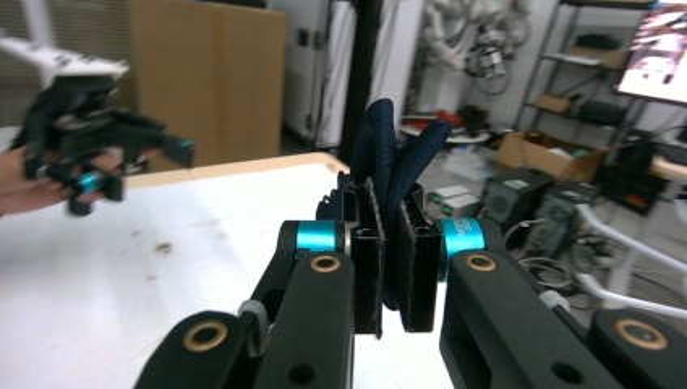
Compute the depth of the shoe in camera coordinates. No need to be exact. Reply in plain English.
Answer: No shoe in view, so I can't say.
I want to know how far the spot at (153, 256) is from the camera. No need to be exact. Reply in plain English.
Answer: That's 0.4m.
